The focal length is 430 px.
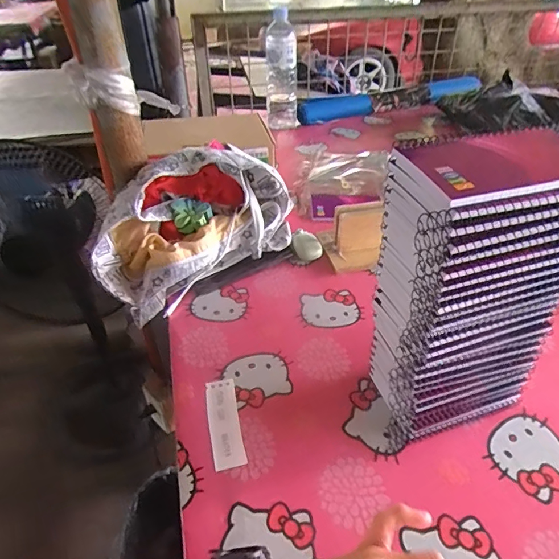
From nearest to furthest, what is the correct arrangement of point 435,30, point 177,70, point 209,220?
point 209,220, point 177,70, point 435,30

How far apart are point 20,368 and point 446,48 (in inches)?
69.75

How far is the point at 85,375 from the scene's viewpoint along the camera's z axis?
60.03 inches

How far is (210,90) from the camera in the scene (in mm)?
1265

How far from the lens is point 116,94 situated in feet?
1.96

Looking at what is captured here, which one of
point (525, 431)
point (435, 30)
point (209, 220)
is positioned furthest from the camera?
point (435, 30)

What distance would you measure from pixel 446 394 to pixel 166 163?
0.47 m

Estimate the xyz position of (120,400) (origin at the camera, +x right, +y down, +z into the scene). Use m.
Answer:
(-0.527, 0.401, 1.441)

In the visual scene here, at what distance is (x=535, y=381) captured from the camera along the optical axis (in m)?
0.49

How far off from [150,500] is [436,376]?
0.73 meters

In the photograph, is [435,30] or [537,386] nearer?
[537,386]

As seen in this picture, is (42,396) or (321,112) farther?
(42,396)

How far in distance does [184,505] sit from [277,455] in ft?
0.32

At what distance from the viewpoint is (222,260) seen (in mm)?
644

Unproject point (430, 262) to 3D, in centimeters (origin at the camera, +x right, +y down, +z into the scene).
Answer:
(10.1, -1.1, 29.0)

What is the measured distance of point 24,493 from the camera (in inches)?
51.72

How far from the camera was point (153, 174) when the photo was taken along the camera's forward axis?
617 mm

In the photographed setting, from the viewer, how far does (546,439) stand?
441mm

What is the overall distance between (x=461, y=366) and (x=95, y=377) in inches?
54.89

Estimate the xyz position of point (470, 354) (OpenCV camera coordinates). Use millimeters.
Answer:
(169, 66, 384)

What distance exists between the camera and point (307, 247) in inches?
26.75

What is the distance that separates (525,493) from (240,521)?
263mm

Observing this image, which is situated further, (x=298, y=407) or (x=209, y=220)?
(x=209, y=220)
